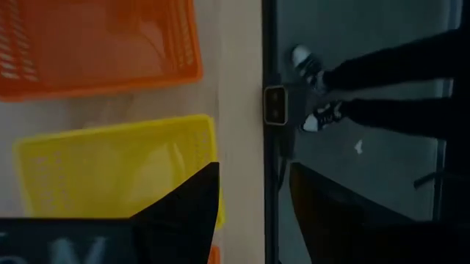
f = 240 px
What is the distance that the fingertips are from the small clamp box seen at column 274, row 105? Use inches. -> 6.6 inches
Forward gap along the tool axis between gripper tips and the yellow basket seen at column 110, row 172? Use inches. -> 4.6 inches
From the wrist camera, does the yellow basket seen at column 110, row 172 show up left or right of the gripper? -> left
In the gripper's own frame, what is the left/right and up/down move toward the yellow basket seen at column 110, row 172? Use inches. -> 5.5 inches left / 2.5 inches down
